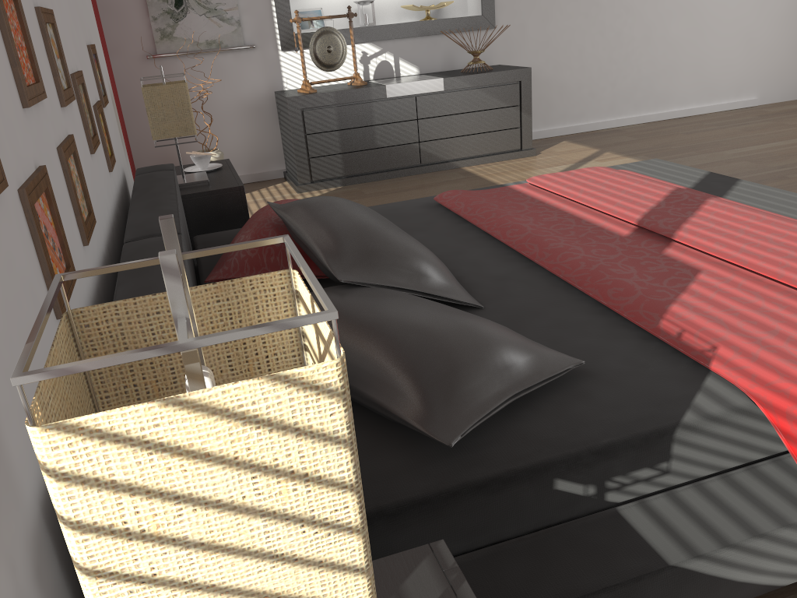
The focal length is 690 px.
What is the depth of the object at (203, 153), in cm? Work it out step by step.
Edges: (191, 153), (215, 152)
Actual size ≈ 11.4 cm
Size in pixels = √((215 - 191)² + (153 - 152)²) = 24 px
Depth = focal length · actual size / size in pixels = 690 · 11.4 / 24 = 327.8 cm
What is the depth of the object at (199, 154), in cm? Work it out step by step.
Edges: (185, 152), (212, 154)
Actual size ≈ 12.8 cm
Size in pixels = √((212 - 185)² + (154 - 152)²) = 27 px
Depth = focal length · actual size / size in pixels = 690 · 12.8 / 27 = 327.1 cm
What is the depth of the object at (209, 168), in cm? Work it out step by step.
Edges: (184, 170), (222, 165)
Actual size ≈ 18.3 cm
Size in pixels = √((222 - 184)² + (170 - 165)²) = 38 px
Depth = focal length · actual size / size in pixels = 690 · 18.3 / 38 = 332.3 cm
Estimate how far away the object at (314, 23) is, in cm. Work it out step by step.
Edges: (300, 25), (324, 21)
Actual size ≈ 17.3 cm
Size in pixels = √((324 - 300)² + (25 - 21)²) = 24 px
Depth = focal length · actual size / size in pixels = 690 · 17.3 / 24 = 497.4 cm
